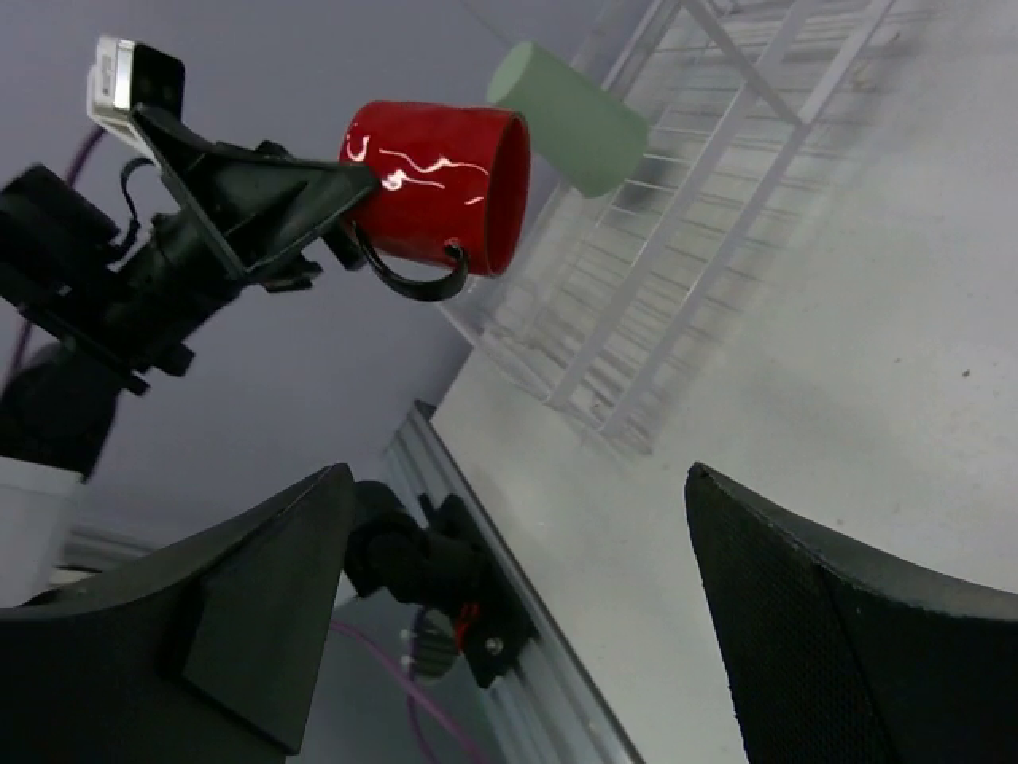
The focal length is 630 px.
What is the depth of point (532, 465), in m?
0.577
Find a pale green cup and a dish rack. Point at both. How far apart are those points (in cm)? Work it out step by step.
Pale green cup: at (584, 131), depth ≈ 52.8 cm
Dish rack: at (624, 282), depth ≈ 39.6 cm
Difference in the image plane ≈ 15.2 cm
Depth difference = 52.8 − 39.6 = 13.2 cm
Total distance = √(difference in the image plane² + depth difference²) = √(15.2² + 13.2²) = 20.1 cm
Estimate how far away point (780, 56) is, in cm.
37.7
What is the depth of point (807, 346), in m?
0.401
